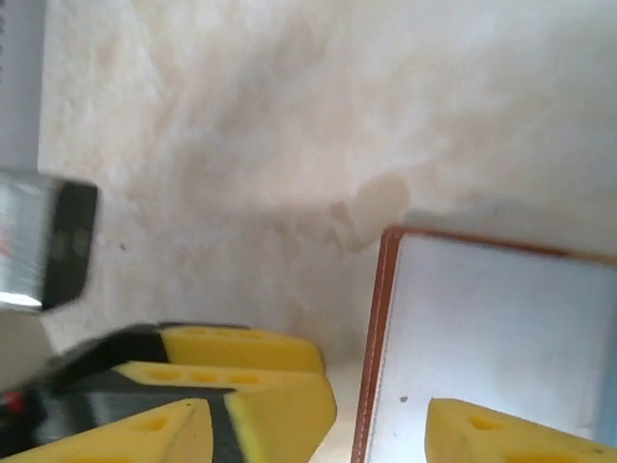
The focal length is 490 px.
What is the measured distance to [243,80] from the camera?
9.98 inches

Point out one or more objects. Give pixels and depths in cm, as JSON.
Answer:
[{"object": "rack", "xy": [11, 244], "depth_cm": 14.6}, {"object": "pale sheet", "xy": [491, 331], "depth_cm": 14.4}]

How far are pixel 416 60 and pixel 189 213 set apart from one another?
0.544 feet

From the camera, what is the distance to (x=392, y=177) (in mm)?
176

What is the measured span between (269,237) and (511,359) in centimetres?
12.3

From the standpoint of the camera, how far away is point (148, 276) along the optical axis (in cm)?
32.5

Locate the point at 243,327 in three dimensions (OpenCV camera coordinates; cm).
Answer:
(-2.9, 4.3, 21.6)

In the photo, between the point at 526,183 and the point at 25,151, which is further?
the point at 25,151

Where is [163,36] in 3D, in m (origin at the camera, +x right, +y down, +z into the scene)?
(-0.097, -0.131, 0.331)

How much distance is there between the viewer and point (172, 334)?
193 mm

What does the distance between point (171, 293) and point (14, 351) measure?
0.463 feet

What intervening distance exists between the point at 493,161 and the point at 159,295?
23.1cm

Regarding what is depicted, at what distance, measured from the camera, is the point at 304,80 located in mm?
217

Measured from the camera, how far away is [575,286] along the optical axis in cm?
12.7

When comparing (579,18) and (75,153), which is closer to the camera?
(579,18)

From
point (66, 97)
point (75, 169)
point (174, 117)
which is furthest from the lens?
point (66, 97)

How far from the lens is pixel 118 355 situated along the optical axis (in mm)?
187

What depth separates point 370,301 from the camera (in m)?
0.18
